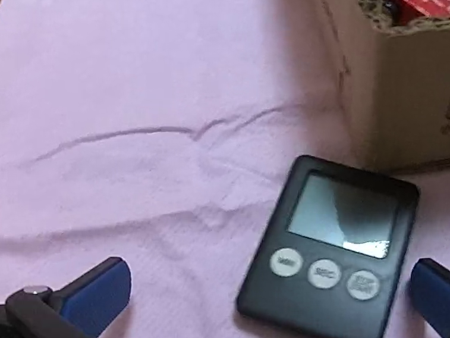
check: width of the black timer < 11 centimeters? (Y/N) Y
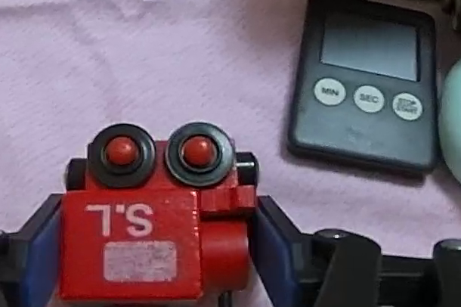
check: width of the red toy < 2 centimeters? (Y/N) N
